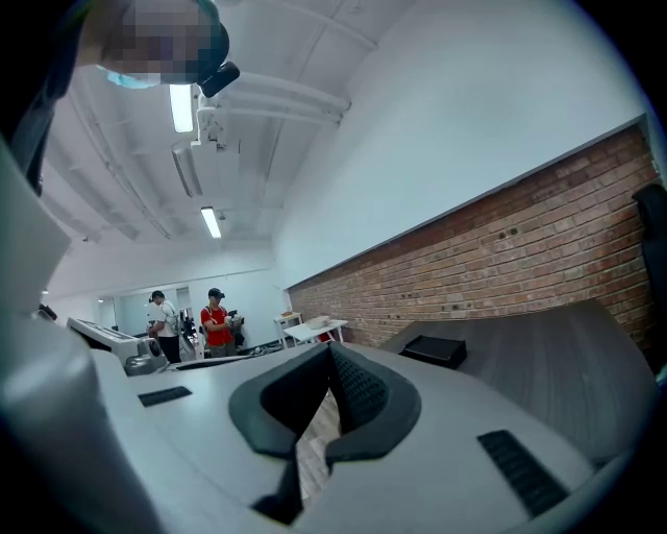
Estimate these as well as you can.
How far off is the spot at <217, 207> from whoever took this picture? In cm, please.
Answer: Estimated at 258.4cm.
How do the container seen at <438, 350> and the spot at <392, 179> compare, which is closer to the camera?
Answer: The nearer one is the container seen at <438, 350>.
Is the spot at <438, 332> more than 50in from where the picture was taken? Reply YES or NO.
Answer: NO.
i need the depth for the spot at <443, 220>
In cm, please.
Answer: 86.9cm or so.
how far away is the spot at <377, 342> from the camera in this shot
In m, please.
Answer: That's 1.514m.
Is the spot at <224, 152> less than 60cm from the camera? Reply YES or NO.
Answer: NO.
